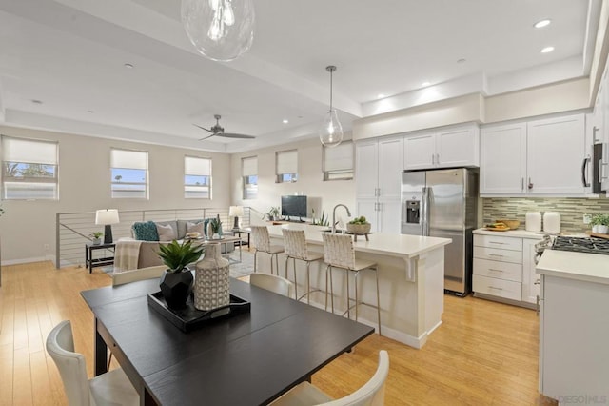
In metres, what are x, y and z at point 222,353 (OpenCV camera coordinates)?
(-0.31, 0.56, 1.10)

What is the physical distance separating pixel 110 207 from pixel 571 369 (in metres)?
8.20

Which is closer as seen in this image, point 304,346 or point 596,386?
point 304,346

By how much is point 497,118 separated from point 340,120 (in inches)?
93.8

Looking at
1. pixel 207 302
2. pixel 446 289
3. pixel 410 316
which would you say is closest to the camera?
pixel 207 302

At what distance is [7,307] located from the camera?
3656 millimetres

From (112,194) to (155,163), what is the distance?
1.28 metres

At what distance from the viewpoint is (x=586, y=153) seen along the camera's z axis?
3414mm

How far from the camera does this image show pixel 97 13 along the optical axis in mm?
2266

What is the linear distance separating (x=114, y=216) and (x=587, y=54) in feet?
23.6

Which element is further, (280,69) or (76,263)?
(76,263)

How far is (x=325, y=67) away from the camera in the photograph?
12.1 feet

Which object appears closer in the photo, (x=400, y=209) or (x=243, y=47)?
(x=243, y=47)

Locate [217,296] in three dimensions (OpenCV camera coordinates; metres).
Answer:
(-0.42, 0.45, 1.41)

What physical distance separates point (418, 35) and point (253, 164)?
6157 millimetres

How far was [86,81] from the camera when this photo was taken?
13.2 ft

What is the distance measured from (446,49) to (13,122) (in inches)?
289

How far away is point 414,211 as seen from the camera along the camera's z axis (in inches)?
175

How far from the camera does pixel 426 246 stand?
2713 mm

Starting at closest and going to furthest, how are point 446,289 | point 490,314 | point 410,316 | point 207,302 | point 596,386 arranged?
point 207,302 < point 596,386 < point 410,316 < point 490,314 < point 446,289

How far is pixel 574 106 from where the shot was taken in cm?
344

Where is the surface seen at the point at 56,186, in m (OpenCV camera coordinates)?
(-5.30, -0.36, 6.30)

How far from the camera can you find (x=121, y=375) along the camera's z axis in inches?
57.9
